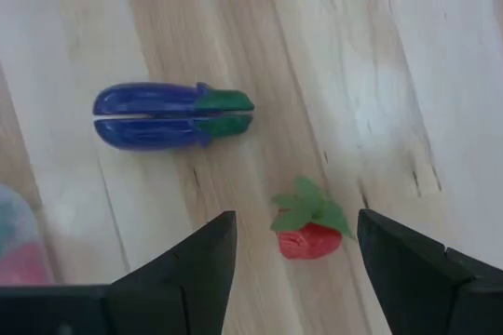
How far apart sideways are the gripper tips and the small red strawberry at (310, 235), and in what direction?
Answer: 0.6 cm to the right
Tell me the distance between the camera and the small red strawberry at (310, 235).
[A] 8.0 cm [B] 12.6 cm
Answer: B
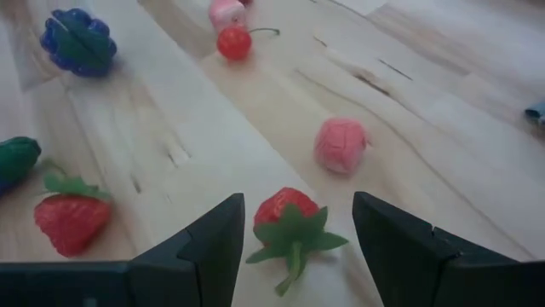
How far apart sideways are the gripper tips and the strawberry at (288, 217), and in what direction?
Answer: 0.5 cm to the left
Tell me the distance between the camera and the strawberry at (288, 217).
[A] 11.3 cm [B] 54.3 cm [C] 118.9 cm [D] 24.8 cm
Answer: A
